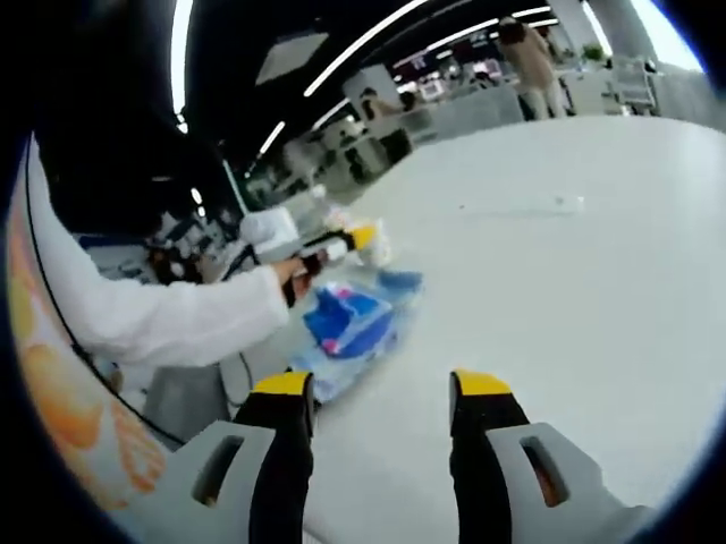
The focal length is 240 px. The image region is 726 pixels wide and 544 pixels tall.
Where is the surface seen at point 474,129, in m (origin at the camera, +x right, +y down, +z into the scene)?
(0.435, -0.599, 0.882)

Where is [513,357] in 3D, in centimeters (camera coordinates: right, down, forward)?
(13.2, 9.0, 19.3)

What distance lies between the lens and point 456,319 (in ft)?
0.883

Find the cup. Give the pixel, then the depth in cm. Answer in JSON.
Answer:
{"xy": [371, 244], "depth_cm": 40.6}

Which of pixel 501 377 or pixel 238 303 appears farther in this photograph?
pixel 238 303

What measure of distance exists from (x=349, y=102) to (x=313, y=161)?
4.596 ft

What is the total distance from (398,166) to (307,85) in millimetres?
4014

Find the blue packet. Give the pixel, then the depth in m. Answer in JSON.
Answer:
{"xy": [349, 323], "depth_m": 0.283}

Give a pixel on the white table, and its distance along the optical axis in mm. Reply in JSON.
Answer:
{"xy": [545, 249], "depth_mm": 259}

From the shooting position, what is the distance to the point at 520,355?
0.190 metres

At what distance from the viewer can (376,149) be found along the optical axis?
3907mm

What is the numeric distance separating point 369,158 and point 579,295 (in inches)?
171.80

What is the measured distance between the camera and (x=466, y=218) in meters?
0.411

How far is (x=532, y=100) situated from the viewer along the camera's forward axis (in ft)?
5.388

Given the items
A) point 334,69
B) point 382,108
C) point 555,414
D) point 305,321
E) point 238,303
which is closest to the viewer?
point 555,414

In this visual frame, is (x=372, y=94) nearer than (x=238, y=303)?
No

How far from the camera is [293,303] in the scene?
0.355 meters

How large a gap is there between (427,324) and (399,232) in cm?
25.9

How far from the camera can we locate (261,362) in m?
0.416

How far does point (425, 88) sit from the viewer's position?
2843mm
